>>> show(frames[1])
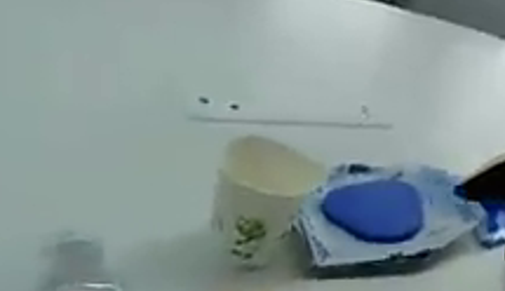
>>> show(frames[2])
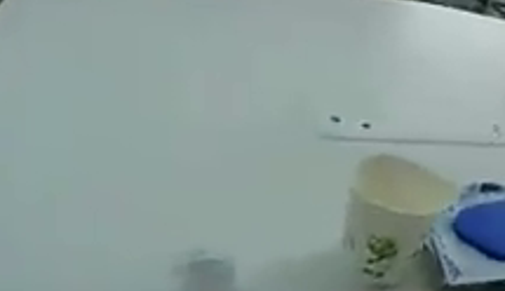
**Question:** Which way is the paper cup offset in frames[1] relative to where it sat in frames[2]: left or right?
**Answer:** left

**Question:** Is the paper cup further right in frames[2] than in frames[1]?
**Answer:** yes

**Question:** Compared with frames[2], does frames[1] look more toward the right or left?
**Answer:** right

